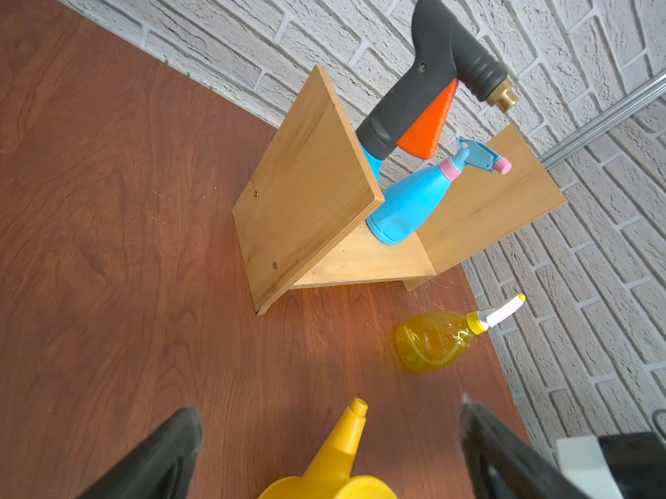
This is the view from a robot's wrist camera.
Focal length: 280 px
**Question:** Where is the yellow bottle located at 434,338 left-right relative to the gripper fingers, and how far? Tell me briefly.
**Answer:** 16.3 centimeters to the right to line up with the yellow bottle located at 434,338.

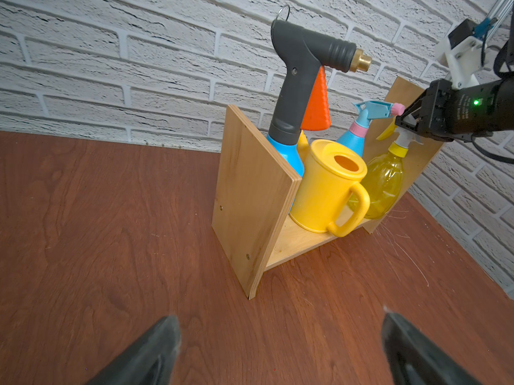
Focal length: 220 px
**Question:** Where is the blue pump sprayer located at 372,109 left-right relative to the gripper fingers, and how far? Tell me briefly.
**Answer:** 14.8 centimeters to the right to line up with the blue pump sprayer located at 372,109.

